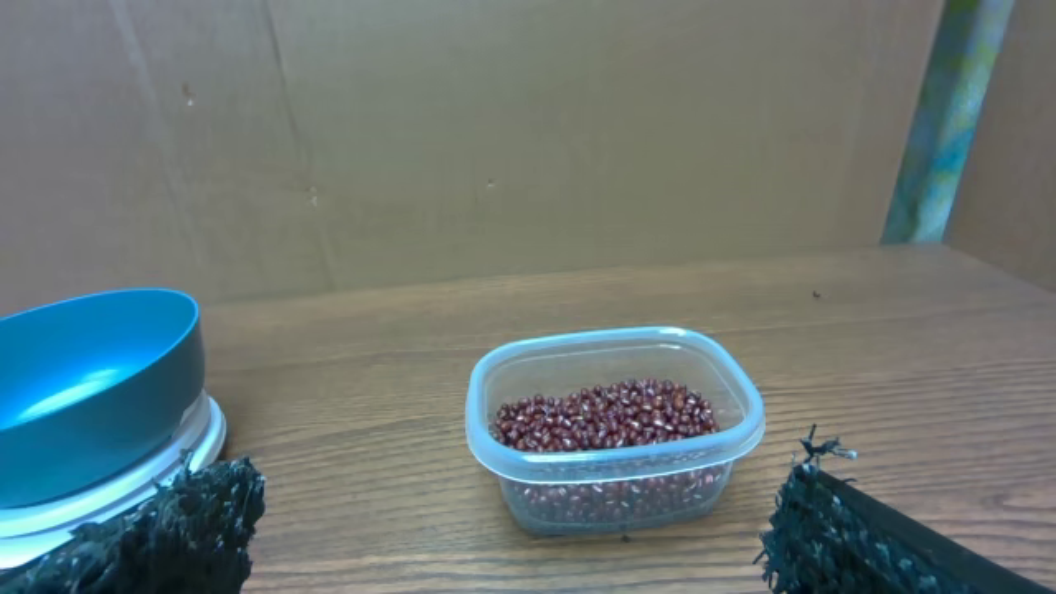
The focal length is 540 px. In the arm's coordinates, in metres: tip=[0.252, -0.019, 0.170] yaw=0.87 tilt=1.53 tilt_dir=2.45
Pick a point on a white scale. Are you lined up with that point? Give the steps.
White scale: at (35, 525)
Going straight down, the gripper lands: below the picture
Offset right in the picture ~ -0.276 m
Offset up in the picture ~ 0.128 m
Picture right, in the arm's axes = (cos(yaw), sin(yaw)) = (cos(0.87), sin(0.87)) = (0.645, 0.764)
Picture up, in the arm's axes = (-sin(yaw), cos(yaw)) = (-0.764, 0.645)
Move = offset right * picture right + offset up * picture up = -0.276 * (0.645, 0.764) + 0.128 * (-0.764, 0.645) = (-0.276, -0.128) m
Goal = tip + move = (0.252, -0.019) + (-0.276, -0.128) = (-0.024, -0.147) m
Distance to move = sqrt((-0.276)**2 + (-0.128)**2) = 0.304 m
Lined up (within 0.02 m)? 0.304 >= 0.02, so no
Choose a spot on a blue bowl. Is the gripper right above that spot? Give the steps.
Blue bowl: at (101, 352)
Going straight down, the gripper lands: below the picture
Offset right in the picture ~ -0.322 m
Offset up in the picture ~ 0.257 m
Picture right, in the arm's axes = (cos(yaw), sin(yaw)) = (cos(0.87), sin(0.87)) = (0.645, 0.764)
Picture up, in the arm's axes = (-sin(yaw), cos(yaw)) = (-0.764, 0.645)
Move = offset right * picture right + offset up * picture up = -0.322 * (0.645, 0.764) + 0.257 * (-0.764, 0.645) = (-0.404, -0.080) m
Goal = tip + move = (0.252, -0.019) + (-0.404, -0.080) = (-0.152, -0.099) m
Distance to move = sqrt((-0.404)**2 + (-0.080)**2) = 0.412 m
Lined up (within 0.02 m)? 0.412 >= 0.02, so no
